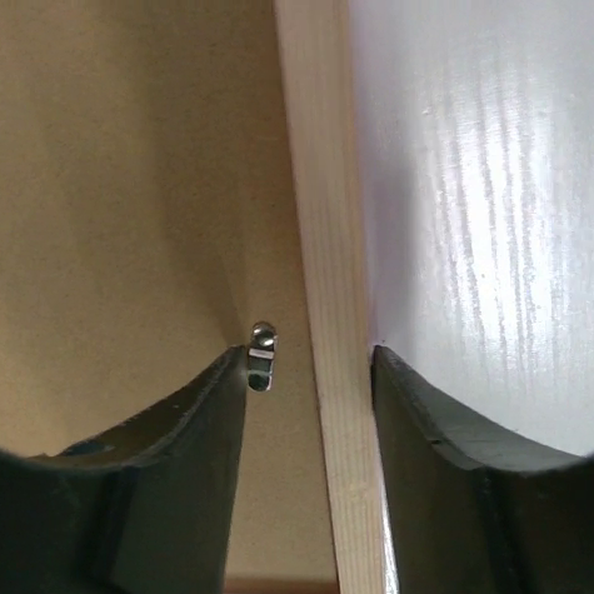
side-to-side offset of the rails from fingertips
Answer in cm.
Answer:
Left: 1.5 cm
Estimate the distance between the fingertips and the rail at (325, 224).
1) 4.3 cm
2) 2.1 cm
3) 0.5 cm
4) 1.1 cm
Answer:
1) 4.3 cm
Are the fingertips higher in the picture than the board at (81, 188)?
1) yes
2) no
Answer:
2) no
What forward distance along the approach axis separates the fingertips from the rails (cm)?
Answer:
0.9 cm
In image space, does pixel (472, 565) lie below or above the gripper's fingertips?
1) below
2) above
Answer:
1) below
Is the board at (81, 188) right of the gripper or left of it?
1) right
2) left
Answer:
2) left
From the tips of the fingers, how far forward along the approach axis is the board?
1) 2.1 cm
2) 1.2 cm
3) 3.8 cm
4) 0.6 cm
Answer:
3) 3.8 cm
